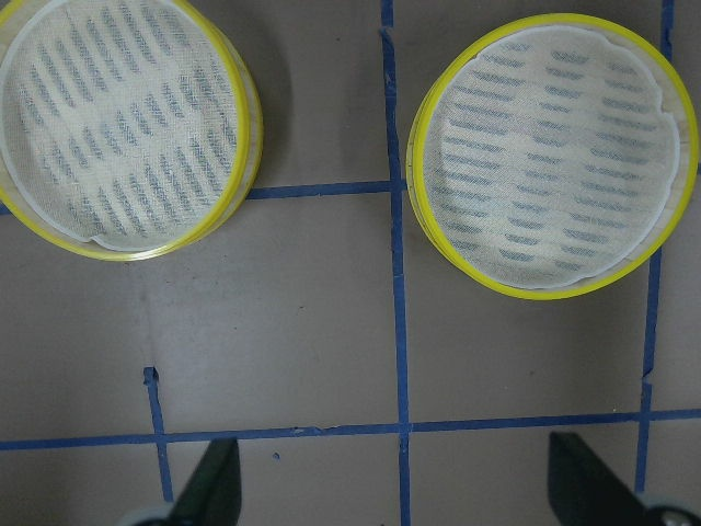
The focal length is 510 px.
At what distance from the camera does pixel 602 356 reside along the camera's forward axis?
49.2 centimetres

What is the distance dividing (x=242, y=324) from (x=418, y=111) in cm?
25.6

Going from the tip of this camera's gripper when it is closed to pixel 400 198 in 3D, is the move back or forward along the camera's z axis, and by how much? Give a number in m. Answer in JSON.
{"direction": "forward", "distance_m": 0.306}

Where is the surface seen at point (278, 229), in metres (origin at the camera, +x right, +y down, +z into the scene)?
(-0.069, -0.031, 0.472)

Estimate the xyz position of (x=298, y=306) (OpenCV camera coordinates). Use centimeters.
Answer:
(-5.2, 4.1, 48.7)

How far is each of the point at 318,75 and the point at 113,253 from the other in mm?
230

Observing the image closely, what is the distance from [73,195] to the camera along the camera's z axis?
1.444 ft

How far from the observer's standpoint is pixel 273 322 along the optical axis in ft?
1.609

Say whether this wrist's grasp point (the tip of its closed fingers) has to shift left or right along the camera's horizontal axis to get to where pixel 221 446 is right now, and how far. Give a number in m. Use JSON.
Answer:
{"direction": "left", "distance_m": 0.048}

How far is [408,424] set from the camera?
0.508 metres

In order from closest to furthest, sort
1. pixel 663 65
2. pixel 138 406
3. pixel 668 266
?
pixel 663 65, pixel 668 266, pixel 138 406

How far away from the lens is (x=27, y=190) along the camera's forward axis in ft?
1.417

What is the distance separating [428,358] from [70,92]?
39.6 cm

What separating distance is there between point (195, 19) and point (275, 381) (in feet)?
1.070

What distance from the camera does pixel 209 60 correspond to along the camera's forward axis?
1.365 ft

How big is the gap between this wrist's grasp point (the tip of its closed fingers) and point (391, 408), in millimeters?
357

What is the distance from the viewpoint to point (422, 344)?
492 millimetres

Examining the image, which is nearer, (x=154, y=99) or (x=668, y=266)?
(x=154, y=99)

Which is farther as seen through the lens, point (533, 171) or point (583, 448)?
point (533, 171)

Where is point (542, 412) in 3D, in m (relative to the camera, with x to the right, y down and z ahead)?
(0.188, 0.148, 0.504)

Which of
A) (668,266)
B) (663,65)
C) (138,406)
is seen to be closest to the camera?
(663,65)

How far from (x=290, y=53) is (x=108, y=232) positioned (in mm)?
222

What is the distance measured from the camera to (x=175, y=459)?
0.520 meters

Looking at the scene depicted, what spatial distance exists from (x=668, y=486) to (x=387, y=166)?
43.3 cm

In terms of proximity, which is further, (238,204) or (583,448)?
(238,204)

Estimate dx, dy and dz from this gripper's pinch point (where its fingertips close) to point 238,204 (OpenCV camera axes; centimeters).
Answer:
(-11.2, -10.9, 28.6)

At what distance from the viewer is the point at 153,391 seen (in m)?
0.506
